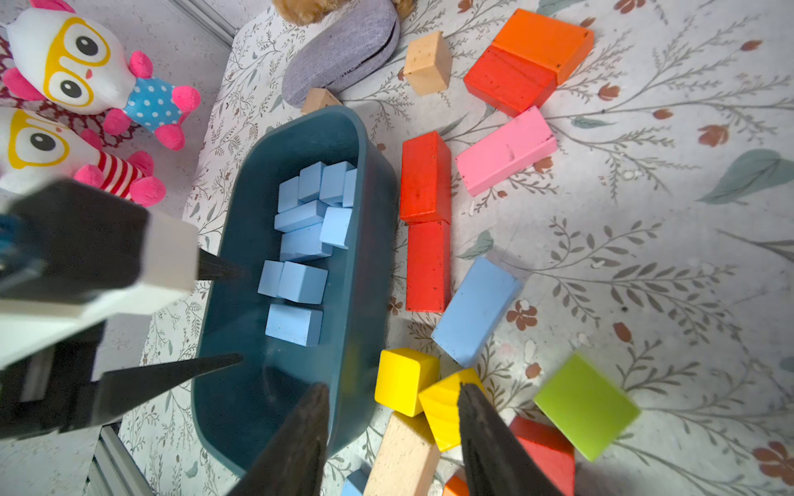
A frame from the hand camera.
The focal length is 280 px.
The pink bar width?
30mm
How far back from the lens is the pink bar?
186mm
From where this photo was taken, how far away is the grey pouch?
274mm
